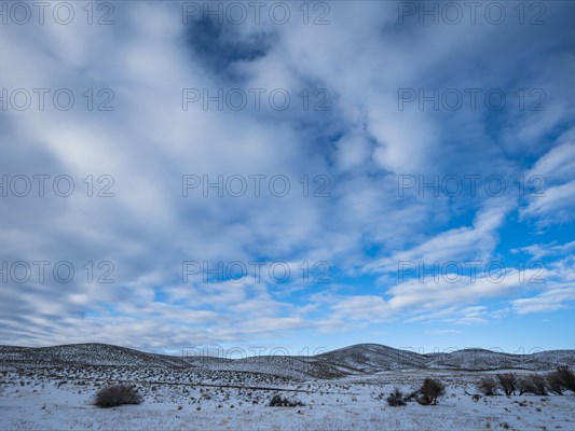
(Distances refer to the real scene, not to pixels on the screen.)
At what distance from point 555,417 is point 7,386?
3714 cm

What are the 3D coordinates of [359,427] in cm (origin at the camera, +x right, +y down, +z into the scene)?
(368, 1086, 1891)

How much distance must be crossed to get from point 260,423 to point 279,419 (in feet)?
5.53

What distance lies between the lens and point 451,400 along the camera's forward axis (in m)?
30.4

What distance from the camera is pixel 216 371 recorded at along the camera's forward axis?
63.8 m

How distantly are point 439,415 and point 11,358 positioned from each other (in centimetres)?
6919

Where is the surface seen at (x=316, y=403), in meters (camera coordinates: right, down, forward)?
(2.22, 14.50, 28.43)

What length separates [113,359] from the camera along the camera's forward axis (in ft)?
244

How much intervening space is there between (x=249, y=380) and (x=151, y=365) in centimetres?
2860

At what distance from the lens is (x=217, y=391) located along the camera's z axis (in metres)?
34.2

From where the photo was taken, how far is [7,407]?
812 inches

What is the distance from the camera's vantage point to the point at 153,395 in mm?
29465

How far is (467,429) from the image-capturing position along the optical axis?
718 inches

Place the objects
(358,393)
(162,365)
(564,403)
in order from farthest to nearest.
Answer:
(162,365) → (358,393) → (564,403)

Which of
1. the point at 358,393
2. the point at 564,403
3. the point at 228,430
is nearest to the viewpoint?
the point at 228,430

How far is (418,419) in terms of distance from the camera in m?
20.8

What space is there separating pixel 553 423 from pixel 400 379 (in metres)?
44.4

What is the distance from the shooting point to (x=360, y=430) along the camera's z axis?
59.4 ft

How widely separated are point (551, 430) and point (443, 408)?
27.4 feet

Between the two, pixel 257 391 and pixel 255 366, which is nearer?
pixel 257 391

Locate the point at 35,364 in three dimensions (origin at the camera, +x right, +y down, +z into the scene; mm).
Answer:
(-36253, 21628, 53410)

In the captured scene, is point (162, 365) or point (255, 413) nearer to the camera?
point (255, 413)

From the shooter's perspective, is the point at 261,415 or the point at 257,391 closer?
the point at 261,415
